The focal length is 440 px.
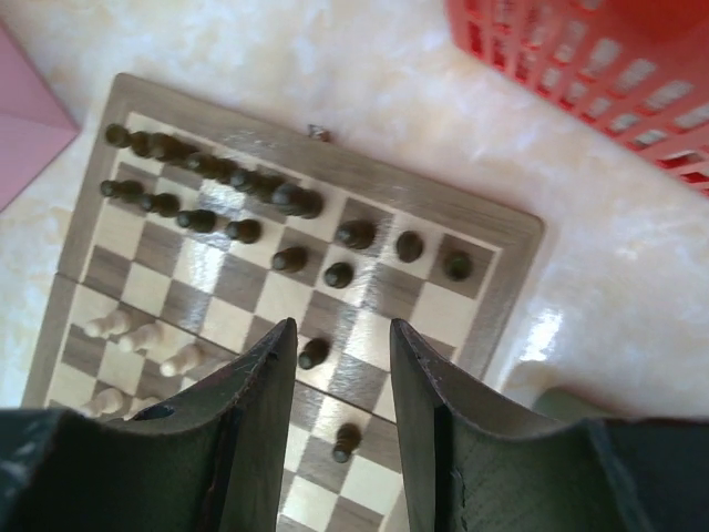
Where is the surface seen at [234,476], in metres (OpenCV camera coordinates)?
(-0.018, 0.031, 0.065)

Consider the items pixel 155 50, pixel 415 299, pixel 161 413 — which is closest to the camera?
pixel 161 413

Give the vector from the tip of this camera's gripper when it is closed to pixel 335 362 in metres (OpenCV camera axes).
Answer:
(-0.008, 0.037, 0.118)

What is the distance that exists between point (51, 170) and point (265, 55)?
185mm

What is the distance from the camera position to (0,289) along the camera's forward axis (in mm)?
339

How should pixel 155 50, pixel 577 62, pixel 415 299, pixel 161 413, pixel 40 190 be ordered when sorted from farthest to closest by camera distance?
1. pixel 40 190
2. pixel 155 50
3. pixel 415 299
4. pixel 577 62
5. pixel 161 413

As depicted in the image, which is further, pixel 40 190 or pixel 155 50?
pixel 40 190

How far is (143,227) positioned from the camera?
0.936 feet

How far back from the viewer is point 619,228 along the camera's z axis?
10.15 inches

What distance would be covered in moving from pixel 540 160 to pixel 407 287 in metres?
0.113

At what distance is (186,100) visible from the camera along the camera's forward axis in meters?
0.275

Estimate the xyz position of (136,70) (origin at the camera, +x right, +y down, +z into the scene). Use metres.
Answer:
(-0.155, -0.142, 0.306)

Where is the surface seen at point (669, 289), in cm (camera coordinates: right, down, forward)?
(18.7, 1.2, 25.5)

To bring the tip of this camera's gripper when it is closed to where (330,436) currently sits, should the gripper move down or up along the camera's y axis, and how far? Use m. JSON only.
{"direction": "down", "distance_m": 0.084}

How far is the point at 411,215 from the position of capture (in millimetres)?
255

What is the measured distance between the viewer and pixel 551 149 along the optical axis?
262 mm

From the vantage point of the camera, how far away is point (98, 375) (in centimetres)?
29.9

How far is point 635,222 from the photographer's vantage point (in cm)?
25.6

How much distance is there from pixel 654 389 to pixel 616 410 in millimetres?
25

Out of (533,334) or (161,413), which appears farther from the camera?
(533,334)

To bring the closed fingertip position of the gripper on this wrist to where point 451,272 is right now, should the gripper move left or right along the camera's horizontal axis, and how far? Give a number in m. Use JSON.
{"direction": "right", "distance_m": 0.053}

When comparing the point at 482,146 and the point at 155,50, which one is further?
the point at 155,50

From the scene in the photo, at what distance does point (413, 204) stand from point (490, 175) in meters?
0.056

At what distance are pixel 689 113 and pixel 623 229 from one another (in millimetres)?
99

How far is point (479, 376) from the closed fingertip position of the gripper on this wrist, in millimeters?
136

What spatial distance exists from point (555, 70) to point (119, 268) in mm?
286

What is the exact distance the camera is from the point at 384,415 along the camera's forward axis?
0.264m
